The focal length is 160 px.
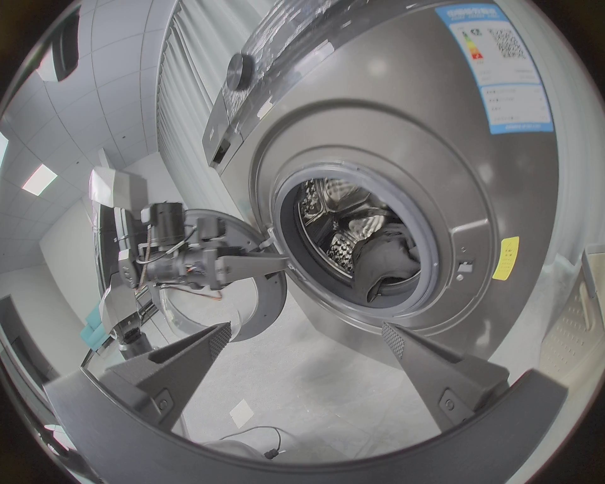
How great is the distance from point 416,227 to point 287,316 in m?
0.840

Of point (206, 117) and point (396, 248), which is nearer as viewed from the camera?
point (396, 248)

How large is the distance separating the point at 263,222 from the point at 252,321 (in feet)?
0.999

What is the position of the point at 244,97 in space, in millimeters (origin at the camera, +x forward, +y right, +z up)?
(180, -84, 209)

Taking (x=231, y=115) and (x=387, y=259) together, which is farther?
(x=387, y=259)

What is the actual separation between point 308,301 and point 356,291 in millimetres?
188

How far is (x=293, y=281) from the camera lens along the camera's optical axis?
487 mm

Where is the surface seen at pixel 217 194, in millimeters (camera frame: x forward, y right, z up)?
(1705, -976, 546)

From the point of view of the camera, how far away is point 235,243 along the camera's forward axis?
0.380 metres

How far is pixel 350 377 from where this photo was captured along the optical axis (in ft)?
1.471

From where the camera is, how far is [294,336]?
71.4cm

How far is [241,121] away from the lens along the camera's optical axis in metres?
0.221

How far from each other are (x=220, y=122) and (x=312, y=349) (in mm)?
800

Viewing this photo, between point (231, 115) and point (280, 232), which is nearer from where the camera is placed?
point (231, 115)

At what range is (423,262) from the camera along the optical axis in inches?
6.92

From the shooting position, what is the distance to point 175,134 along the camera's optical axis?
63.08 inches

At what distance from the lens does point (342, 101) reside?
12.8cm

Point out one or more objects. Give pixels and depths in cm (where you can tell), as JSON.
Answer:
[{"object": "loose cable", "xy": [272, 453]}, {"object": "machine", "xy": [304, 328], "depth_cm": 73.5}]
